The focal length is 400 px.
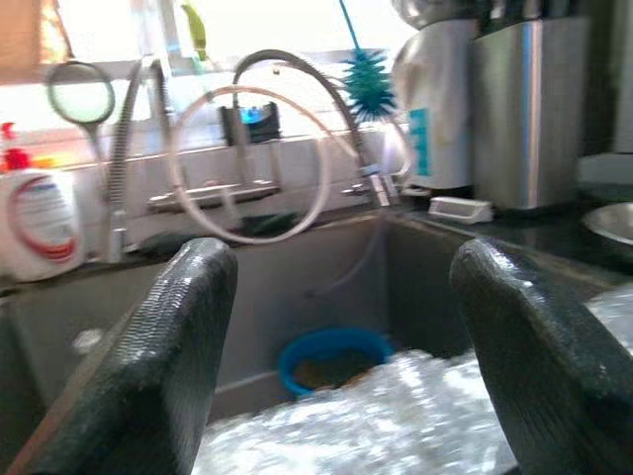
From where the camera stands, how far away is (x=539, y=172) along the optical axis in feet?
1.58

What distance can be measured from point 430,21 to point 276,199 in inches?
13.26

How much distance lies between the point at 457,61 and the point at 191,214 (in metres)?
0.41

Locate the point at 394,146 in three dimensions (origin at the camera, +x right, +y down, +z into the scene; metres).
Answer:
(0.125, -0.145, 0.658)

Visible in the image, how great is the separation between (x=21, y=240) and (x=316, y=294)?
38.9cm

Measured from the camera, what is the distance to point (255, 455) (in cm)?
14.6

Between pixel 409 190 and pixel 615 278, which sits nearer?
pixel 615 278

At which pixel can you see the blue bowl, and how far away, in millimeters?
[332,358], 599 millimeters

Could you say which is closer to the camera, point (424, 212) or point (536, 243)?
point (536, 243)

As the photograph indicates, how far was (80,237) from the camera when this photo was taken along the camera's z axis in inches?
20.36

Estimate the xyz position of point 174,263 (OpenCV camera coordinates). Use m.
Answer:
(-0.030, 0.006, 0.082)

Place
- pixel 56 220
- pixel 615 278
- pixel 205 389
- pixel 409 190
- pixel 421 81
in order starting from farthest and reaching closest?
pixel 409 190 > pixel 421 81 > pixel 56 220 > pixel 615 278 > pixel 205 389

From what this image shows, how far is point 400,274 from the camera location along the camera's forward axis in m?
0.61

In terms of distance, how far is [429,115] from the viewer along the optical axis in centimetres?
56.6

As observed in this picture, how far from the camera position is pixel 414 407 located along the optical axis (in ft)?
0.52

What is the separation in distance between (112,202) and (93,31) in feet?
0.99

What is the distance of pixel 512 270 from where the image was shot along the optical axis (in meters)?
0.08

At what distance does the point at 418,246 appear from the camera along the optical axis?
1.799 ft
